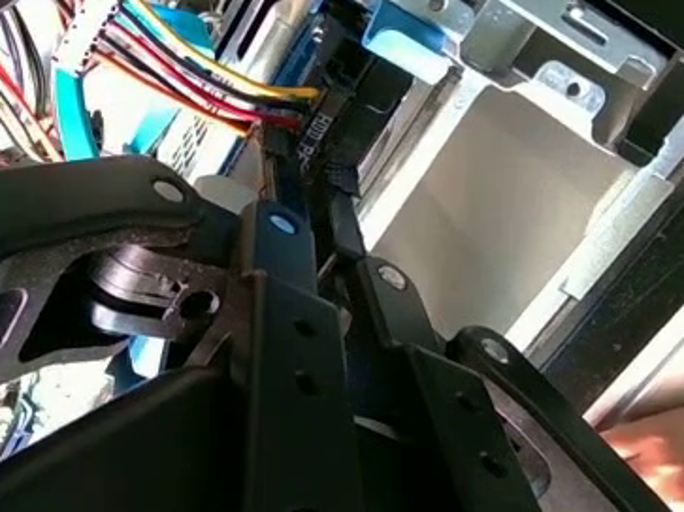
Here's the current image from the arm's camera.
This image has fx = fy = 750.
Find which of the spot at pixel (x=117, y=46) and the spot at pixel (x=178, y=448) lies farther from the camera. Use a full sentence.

Between the spot at pixel (x=178, y=448) and the spot at pixel (x=117, y=46), the one that lies farther from the camera is the spot at pixel (x=117, y=46).

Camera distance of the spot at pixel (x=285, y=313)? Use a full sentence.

The estimated depth of the spot at pixel (x=285, y=313) from the camera is 9.3cm.

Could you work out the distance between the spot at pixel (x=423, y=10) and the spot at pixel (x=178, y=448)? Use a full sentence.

The distance of the spot at pixel (x=423, y=10) from the spot at pixel (x=178, y=448) is about 10.3cm.

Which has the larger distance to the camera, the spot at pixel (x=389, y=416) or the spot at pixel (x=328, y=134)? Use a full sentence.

From the camera's viewpoint, the farther of the spot at pixel (x=389, y=416) and the spot at pixel (x=328, y=134) is the spot at pixel (x=328, y=134).

